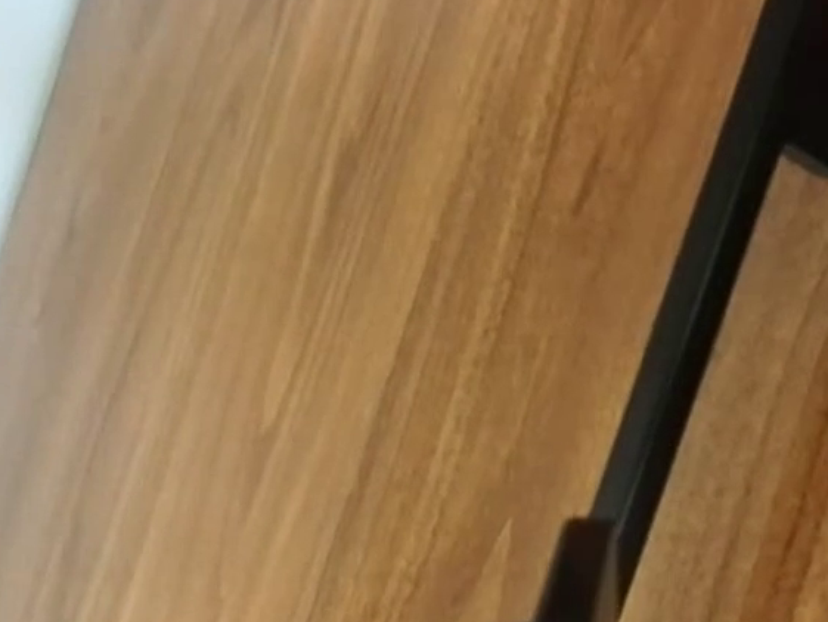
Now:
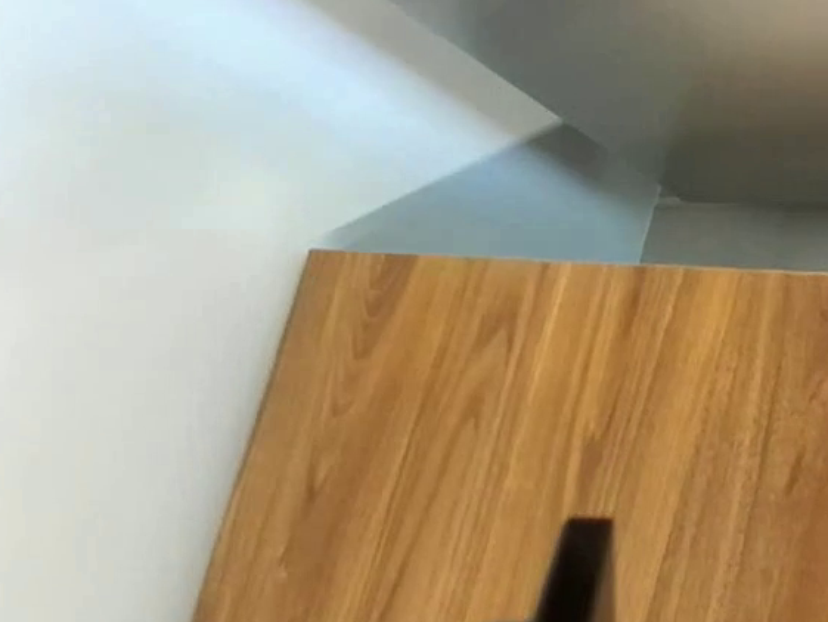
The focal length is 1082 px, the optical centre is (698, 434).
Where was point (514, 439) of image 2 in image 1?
[268, 149]
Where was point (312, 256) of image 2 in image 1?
out of view
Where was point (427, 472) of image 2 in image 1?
[176, 200]
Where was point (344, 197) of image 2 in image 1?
out of view
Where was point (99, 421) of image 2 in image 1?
out of view
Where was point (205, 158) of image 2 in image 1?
out of view
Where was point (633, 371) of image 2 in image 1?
[408, 36]
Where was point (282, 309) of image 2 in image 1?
out of view
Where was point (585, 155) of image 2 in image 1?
out of view
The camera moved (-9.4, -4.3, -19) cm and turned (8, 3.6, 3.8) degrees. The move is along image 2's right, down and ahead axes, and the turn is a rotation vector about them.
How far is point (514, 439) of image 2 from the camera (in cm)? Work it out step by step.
Match in image 1: (268, 149)
Lens distortion: small
Without the rotation = (268, 149) rotated by (-8, -3.6, -3.8) degrees = (186, 331)
Disparity in x = 186 - 514 = -328 px
Pixels from centre = 186 - 698 = -512 px
Depth = (focal length * move right - pixels from centre * move ahead) / disparity = (1082 * (-9.4) - (-512) * (-19)) / (-328) = (-10170.8 - 9728) / (-328) = -19898.8 / (-328) = 60.7 cm
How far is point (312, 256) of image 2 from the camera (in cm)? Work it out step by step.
Match in image 1: out of view, so can't triangulate
Estimated depth: about 80.0 cm
